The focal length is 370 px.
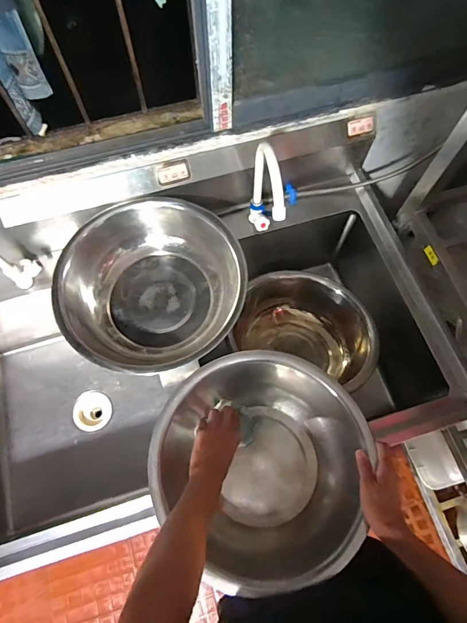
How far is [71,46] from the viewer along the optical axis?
1233 millimetres

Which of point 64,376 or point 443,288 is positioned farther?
point 64,376

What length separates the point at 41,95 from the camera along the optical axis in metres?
0.702

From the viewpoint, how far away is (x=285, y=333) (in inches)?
40.82

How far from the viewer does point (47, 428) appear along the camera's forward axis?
102.2 cm

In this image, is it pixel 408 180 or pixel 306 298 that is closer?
pixel 306 298

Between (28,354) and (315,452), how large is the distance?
0.879m

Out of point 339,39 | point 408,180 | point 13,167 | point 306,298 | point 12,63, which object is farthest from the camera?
point 408,180

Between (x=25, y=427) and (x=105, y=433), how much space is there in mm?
219

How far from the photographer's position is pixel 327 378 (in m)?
0.692

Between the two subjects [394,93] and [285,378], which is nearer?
[285,378]

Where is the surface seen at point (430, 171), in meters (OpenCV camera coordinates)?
(0.415, -0.295, 0.769)

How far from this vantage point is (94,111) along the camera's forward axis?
1393mm

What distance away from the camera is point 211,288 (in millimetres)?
861

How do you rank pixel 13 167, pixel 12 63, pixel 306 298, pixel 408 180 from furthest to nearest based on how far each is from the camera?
pixel 408 180, pixel 306 298, pixel 13 167, pixel 12 63

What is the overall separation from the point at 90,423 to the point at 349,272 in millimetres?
887

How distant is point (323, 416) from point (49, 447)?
755 millimetres

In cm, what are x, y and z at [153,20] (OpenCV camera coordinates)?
(-16.5, -59.9, 75.3)

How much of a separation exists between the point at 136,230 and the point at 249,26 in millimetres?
429

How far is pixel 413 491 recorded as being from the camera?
54.40 inches

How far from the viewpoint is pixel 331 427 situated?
0.690 meters

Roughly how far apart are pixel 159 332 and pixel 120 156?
1.296ft

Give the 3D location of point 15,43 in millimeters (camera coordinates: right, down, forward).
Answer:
(-370, -453, 618)
